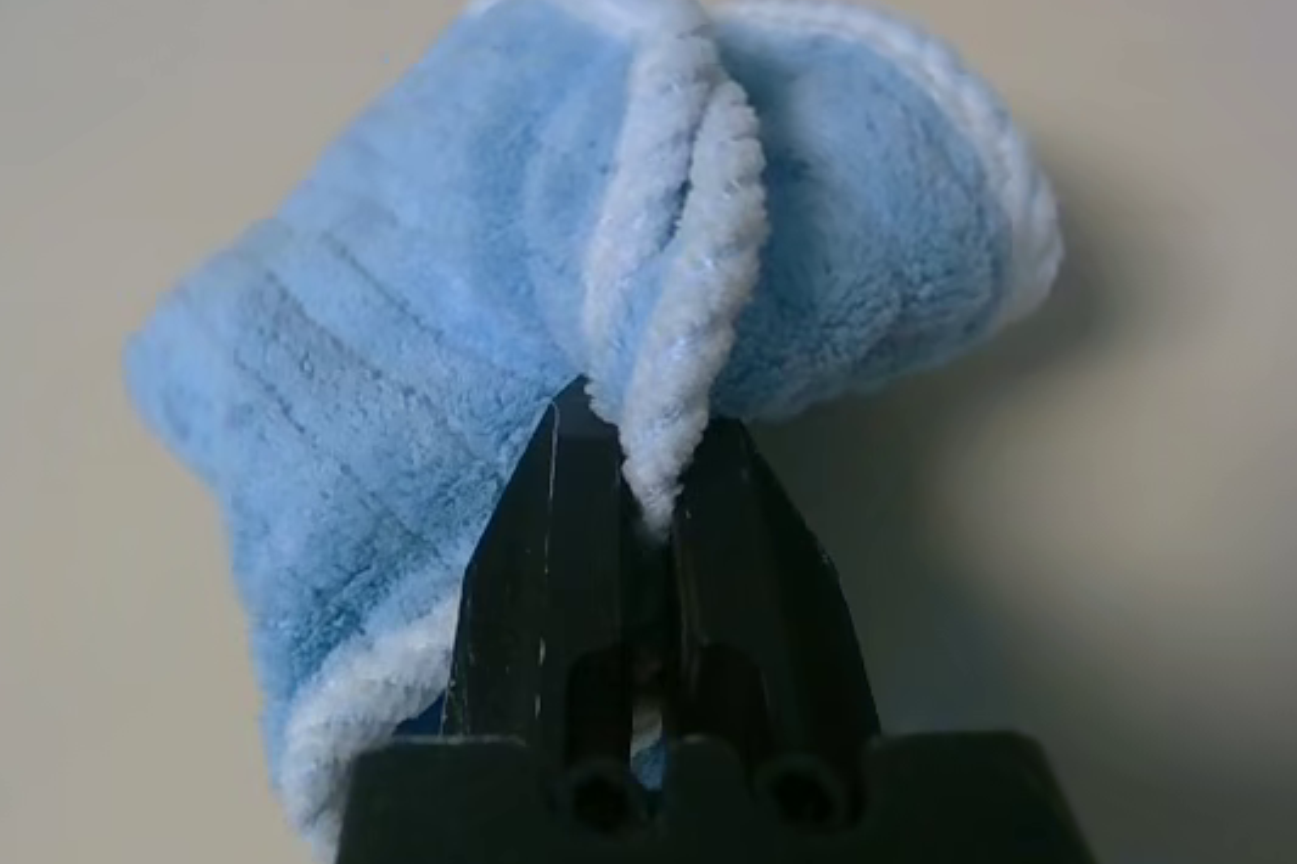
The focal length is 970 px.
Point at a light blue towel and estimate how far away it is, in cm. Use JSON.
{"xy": [758, 208], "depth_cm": 10.4}
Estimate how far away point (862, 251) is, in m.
0.114
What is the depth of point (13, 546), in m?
0.246
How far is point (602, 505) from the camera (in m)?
0.095
